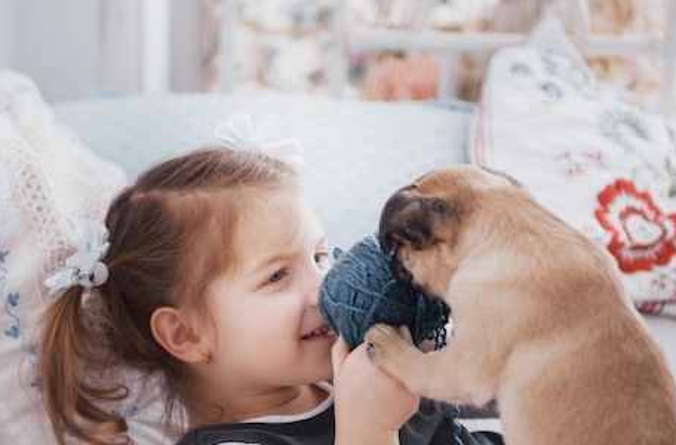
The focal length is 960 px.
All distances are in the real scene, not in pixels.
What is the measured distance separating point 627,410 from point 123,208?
0.64 meters

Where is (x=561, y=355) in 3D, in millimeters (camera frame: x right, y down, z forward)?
(165, 98, 707)

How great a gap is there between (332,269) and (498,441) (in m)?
0.40

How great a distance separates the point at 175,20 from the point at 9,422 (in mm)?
1684

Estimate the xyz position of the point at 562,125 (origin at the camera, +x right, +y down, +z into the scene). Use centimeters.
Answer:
(35, -15, 151)

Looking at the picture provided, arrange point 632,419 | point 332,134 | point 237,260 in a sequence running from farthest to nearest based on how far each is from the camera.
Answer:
point 332,134 > point 237,260 > point 632,419

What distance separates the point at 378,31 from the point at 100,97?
0.57 meters

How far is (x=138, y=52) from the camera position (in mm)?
2122

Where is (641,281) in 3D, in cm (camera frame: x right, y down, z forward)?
(44, 8, 138)

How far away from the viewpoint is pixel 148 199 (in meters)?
1.09

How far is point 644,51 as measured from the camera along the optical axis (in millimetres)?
1917

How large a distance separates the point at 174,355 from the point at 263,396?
0.37ft

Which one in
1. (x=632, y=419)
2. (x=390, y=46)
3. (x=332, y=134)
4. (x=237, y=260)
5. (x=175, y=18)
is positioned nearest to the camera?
(x=632, y=419)

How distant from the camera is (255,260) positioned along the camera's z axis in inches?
39.8

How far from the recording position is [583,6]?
183 cm

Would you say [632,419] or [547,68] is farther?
[547,68]

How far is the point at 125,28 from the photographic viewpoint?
2013 millimetres

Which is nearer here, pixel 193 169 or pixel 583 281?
pixel 583 281

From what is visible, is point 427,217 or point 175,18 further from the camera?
point 175,18

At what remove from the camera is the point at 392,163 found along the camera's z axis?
150 centimetres

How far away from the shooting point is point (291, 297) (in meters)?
0.99

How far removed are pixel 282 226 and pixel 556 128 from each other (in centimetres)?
64

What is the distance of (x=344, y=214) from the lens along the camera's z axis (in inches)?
54.1
